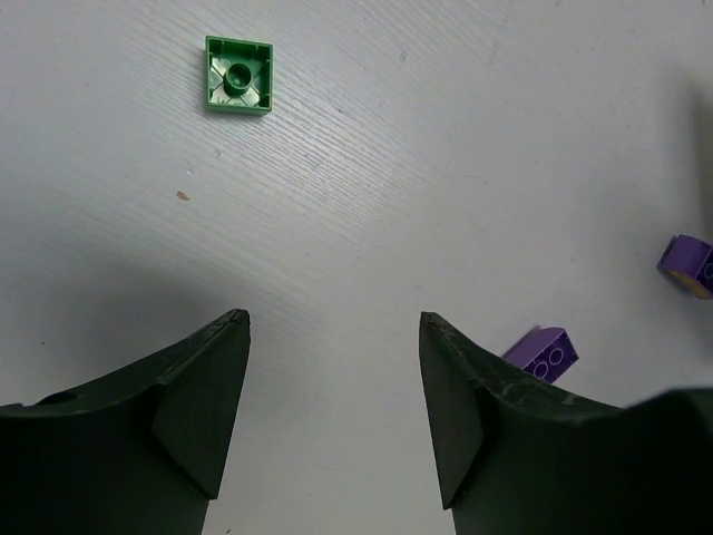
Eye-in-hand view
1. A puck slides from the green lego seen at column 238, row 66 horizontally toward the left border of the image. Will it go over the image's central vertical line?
no
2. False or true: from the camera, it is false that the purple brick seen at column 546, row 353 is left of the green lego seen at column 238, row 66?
true
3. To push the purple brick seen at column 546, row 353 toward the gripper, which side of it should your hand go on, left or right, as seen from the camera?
right
